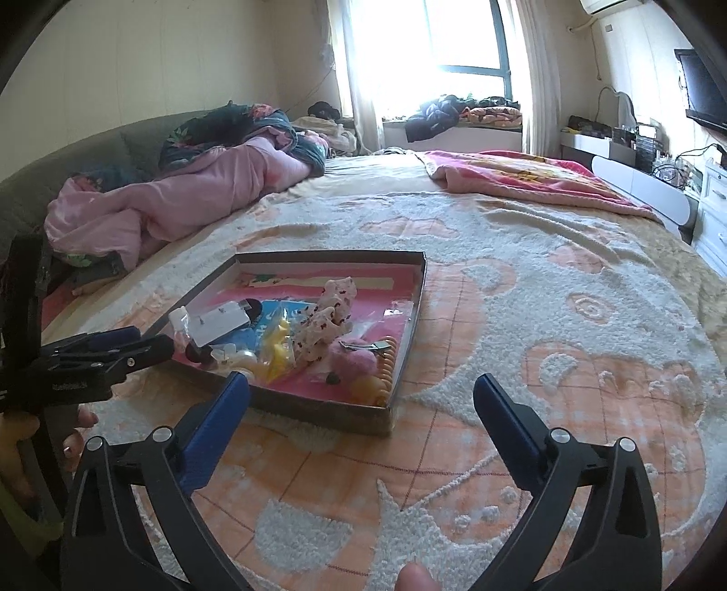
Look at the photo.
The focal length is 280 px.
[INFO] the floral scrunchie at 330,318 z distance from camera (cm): 22.0
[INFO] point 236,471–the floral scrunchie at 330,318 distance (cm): 14.2
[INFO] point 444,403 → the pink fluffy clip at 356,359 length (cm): 8.0
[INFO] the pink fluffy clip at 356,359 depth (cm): 18.9
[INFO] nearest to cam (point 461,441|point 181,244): point 461,441
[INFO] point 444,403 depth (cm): 20.0
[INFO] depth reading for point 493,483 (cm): 13.5
